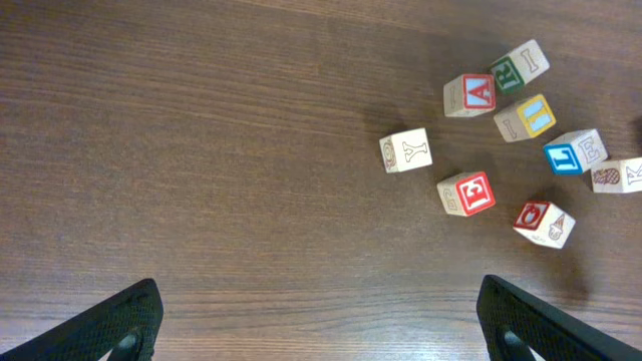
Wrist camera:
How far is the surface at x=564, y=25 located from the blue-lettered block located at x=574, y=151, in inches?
Roughly 5in.

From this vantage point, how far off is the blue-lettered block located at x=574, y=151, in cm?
Roughly 29cm from the viewpoint.

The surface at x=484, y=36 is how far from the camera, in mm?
309mm from the camera.

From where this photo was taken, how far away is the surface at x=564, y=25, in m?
Close to 0.32m.

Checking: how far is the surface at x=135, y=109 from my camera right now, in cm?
That's 26cm.

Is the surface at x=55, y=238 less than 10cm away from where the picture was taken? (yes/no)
No.

